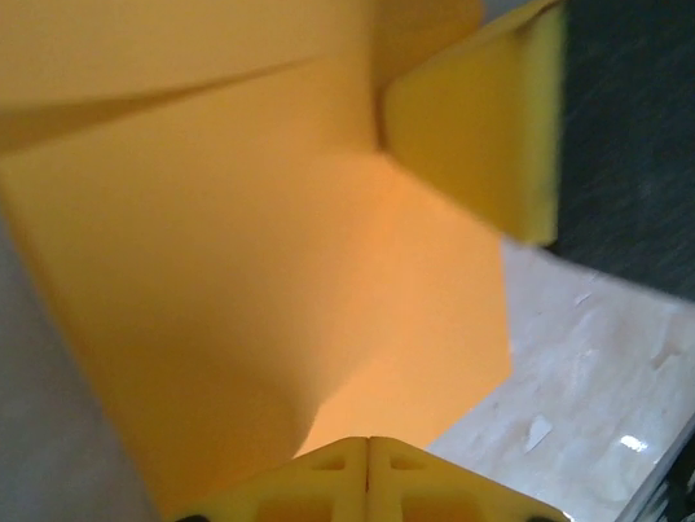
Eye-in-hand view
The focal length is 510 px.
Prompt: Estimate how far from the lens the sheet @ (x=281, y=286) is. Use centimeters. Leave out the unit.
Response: 9.4

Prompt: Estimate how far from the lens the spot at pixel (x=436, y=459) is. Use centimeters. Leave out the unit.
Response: 8.0

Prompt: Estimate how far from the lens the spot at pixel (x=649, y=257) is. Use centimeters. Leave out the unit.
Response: 7.3

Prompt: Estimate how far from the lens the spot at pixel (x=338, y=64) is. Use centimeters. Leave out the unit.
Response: 9.2

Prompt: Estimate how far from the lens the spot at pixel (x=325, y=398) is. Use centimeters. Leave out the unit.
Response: 10.6

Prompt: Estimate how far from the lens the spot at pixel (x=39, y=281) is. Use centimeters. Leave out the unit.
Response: 7.0

